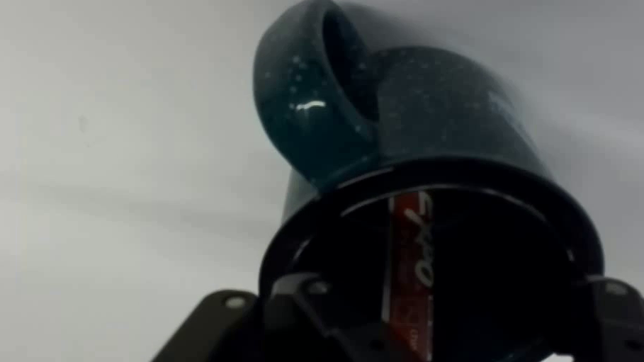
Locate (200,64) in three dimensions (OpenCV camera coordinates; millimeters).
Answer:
(-48, -46, 211)

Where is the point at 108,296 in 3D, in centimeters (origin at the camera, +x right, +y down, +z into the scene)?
(-12.1, 6.6, 29.7)

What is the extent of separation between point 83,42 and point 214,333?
0.498 feet

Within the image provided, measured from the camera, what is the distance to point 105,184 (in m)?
0.25

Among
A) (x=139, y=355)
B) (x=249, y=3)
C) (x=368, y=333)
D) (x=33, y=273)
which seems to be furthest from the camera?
(x=139, y=355)

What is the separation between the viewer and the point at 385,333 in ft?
0.32

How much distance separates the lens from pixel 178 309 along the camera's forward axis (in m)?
0.30

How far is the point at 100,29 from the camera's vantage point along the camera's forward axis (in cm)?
20.4

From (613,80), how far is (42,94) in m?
0.23

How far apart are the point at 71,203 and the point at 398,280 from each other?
0.17m

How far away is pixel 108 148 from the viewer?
0.776ft

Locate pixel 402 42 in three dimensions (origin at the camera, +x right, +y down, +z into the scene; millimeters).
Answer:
(31, -53, 201)

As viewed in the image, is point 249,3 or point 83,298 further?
point 83,298

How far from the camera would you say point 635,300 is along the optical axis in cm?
11.6

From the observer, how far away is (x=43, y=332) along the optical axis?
32.0 centimetres

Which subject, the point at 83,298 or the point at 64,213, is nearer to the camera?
the point at 64,213

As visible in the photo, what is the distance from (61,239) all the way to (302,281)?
19.6 centimetres

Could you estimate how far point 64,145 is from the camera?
0.24 metres

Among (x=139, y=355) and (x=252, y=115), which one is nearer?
(x=252, y=115)

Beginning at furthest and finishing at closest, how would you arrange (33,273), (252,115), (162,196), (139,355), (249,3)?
(139,355) → (33,273) → (162,196) → (252,115) → (249,3)

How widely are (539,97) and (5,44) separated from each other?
8.43 inches

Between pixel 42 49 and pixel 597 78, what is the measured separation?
0.22 metres

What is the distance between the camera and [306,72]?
0.457 feet
